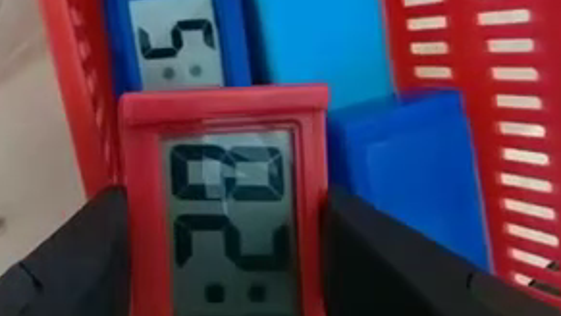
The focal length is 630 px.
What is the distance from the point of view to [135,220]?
0.09 m

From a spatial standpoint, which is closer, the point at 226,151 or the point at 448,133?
the point at 226,151

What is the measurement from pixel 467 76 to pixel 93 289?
0.388ft

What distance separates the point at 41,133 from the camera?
0.16 metres

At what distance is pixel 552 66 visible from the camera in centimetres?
14.3

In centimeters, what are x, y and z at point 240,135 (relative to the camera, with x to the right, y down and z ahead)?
(-0.6, -0.3, 9.5)

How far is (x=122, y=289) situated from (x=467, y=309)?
44mm

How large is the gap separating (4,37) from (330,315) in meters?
0.10

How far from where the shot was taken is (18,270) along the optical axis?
72 millimetres

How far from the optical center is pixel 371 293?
8.7 cm

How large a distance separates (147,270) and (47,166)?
79mm

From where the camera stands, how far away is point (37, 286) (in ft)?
0.22

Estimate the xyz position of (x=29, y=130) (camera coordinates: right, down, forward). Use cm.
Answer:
(-6.5, -0.7, 15.5)

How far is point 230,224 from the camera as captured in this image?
0.10 metres

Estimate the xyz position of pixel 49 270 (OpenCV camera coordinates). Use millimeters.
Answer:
(-27, 14, 72)

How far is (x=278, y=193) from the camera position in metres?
0.10

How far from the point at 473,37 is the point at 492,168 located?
32 mm

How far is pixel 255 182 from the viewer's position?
0.10m

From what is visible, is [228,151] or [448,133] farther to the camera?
[448,133]
